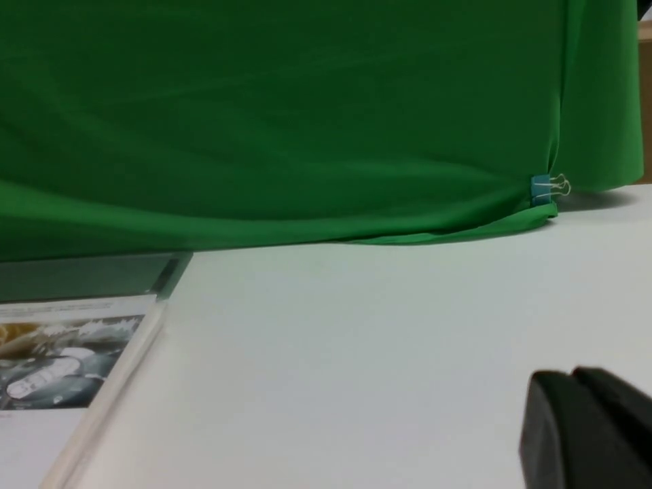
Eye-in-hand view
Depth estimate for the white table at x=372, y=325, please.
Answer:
It's 18.7in away.
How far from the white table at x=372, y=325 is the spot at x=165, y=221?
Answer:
I'd say 11.3in.
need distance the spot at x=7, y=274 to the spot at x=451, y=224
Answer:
It comes to 18.2in.
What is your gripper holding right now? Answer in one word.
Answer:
Nothing
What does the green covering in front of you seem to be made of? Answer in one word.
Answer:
Fabric
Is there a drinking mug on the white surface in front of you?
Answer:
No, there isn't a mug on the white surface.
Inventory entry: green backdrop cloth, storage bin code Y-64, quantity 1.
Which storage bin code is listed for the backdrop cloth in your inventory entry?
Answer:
Bin code Y-64
